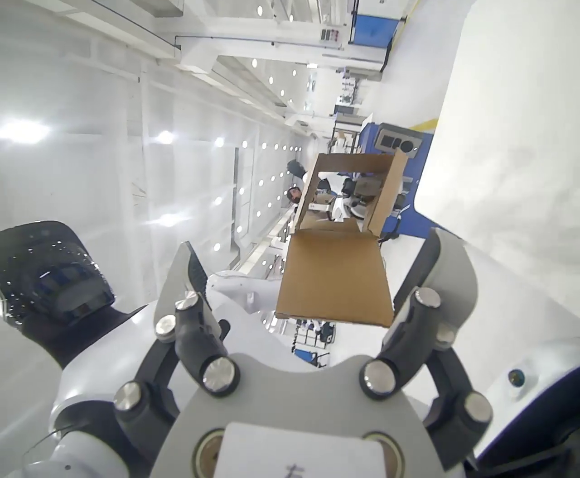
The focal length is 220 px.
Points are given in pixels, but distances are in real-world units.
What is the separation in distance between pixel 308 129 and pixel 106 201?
564.8 cm

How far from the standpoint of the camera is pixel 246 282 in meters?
0.570

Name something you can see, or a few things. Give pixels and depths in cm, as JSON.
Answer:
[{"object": "white label", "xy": [301, 453], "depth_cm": 4.3}]

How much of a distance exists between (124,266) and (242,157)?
379.6cm

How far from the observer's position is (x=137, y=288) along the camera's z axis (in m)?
3.878

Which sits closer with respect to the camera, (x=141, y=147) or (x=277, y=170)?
(x=141, y=147)

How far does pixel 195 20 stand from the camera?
3630mm

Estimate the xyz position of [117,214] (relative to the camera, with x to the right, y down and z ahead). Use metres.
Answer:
(-2.945, -0.206, 3.483)

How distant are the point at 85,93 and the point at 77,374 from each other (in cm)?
436.9

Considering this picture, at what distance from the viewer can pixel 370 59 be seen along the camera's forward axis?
4.409m

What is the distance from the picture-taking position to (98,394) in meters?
0.241

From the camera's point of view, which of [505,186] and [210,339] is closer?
[210,339]

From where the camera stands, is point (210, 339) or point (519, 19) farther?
point (519, 19)

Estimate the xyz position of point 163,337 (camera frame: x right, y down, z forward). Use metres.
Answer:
(-0.050, 0.042, 0.079)

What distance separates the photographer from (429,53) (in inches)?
111.83

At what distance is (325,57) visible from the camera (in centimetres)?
424.9

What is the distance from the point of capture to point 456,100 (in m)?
0.588

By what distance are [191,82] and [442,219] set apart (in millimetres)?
5404
